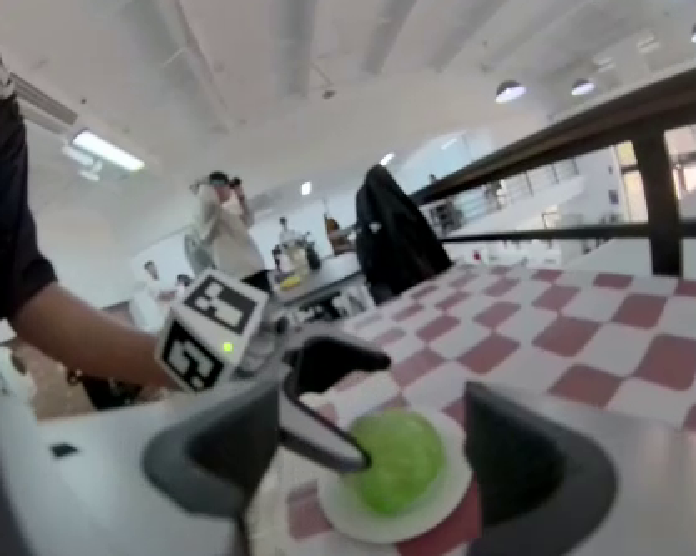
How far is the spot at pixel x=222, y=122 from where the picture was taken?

3.451 m

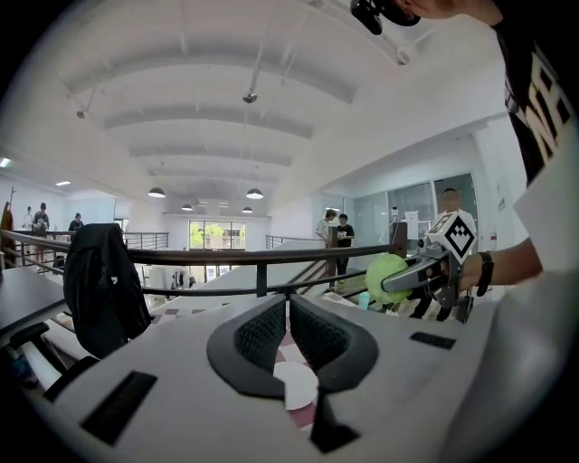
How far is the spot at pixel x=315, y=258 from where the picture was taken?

0.901 m

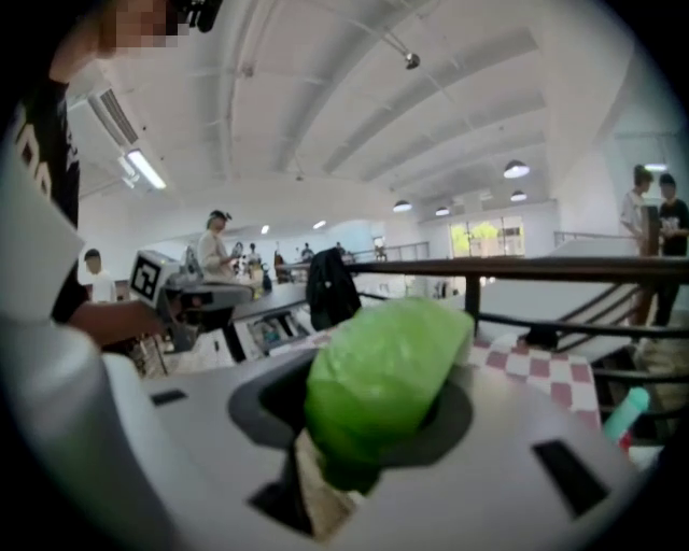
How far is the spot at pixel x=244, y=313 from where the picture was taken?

1.181 m

